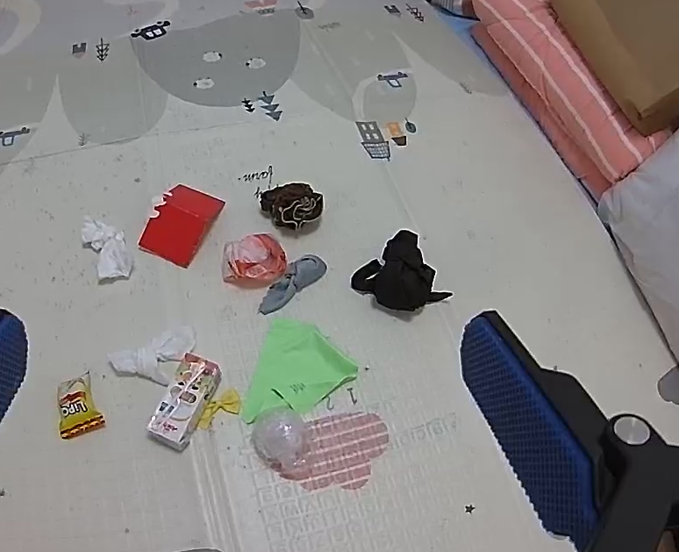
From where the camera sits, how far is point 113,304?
763 millimetres

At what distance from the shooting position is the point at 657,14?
0.828 meters

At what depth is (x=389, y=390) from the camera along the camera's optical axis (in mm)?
759

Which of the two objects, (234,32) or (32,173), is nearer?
(32,173)

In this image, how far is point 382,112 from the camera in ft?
3.473

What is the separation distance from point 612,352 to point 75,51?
1.288 meters

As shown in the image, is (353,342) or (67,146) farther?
(67,146)

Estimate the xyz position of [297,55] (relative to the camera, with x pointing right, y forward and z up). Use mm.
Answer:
(-86, 1137, 491)

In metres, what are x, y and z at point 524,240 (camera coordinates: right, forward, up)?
(0.333, 0.932, 0.053)

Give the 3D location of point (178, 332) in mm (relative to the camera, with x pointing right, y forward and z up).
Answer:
(-229, 759, -86)

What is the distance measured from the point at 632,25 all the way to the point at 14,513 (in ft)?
4.250

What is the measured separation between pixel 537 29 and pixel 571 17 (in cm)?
9.7

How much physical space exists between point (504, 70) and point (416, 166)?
40.7cm

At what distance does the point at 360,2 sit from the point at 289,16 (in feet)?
0.708

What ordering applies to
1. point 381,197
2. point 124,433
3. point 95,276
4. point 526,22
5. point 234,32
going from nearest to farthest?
point 124,433 → point 95,276 → point 381,197 → point 526,22 → point 234,32

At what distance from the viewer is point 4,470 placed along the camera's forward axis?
1.969ft

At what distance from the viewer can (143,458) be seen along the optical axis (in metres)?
0.654

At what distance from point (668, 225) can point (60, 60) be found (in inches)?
51.32

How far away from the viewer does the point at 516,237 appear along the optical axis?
3.065ft

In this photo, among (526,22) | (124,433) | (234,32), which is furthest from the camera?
(234,32)

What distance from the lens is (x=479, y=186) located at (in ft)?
3.228

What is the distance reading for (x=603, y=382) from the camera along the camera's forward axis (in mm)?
798

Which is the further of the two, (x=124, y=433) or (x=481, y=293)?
(x=481, y=293)
